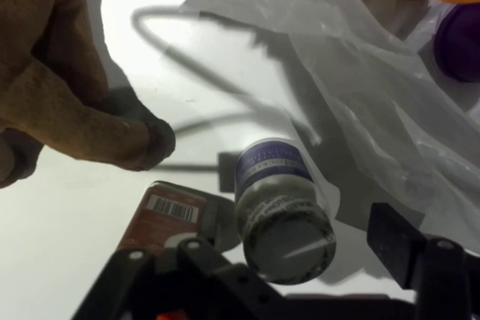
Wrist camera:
**Would shifting the barcode to the left, in the camera's view, reduce its clearance from the grey-lidded bottle @ (x=283, y=222)?**
no

**After spinning the image a half circle, would the plastic bag @ (x=450, y=167) lie left or right of centre?**
left

**Coming at the barcode from the side opposite the grey-lidded bottle @ (x=283, y=222): is that the right or left in the camera image?**
left

**Which way should the wrist camera pan, right or left, to push the plastic bag @ (x=450, y=167) out of the image soonest?**
left

